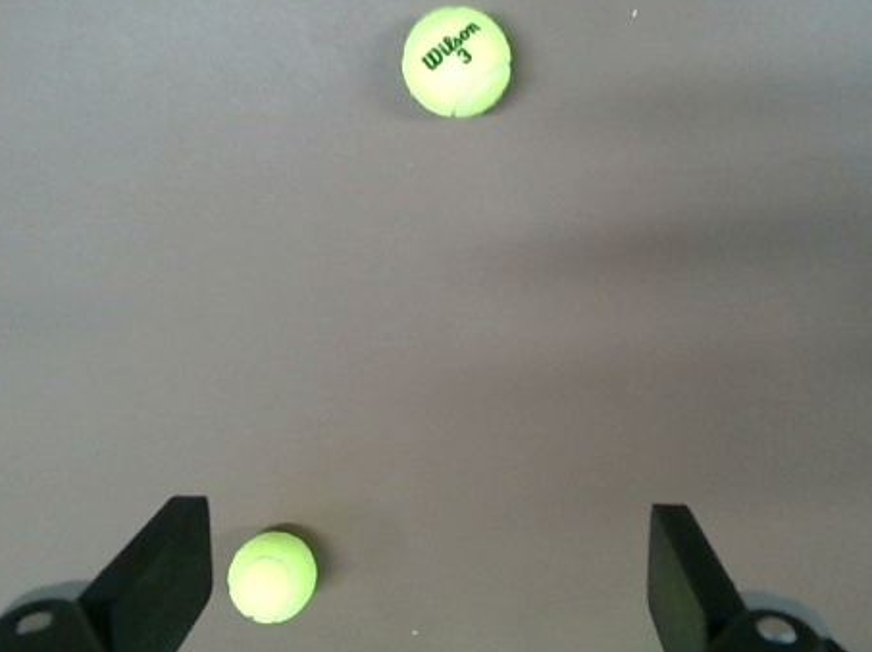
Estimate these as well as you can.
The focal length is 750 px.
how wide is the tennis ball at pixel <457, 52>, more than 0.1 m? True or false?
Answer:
false
